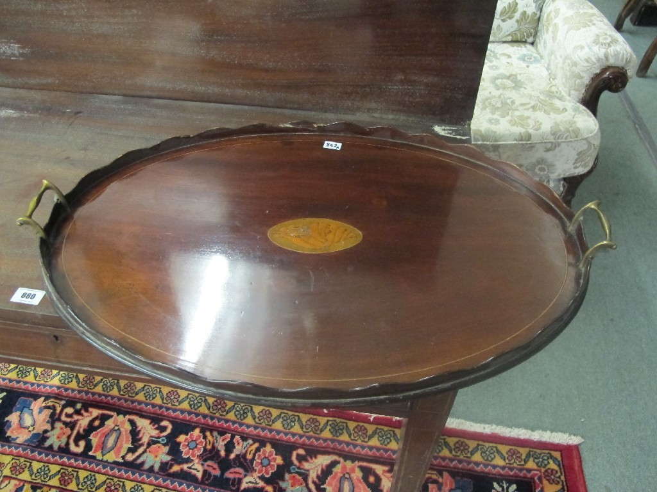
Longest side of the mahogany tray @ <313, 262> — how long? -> roughly 60.4 centimetres
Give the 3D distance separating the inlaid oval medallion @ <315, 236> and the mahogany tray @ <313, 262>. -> roughly 4.2 centimetres
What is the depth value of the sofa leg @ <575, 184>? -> roughly 147.9 centimetres
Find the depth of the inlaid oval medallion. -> roughly 82.5 centimetres
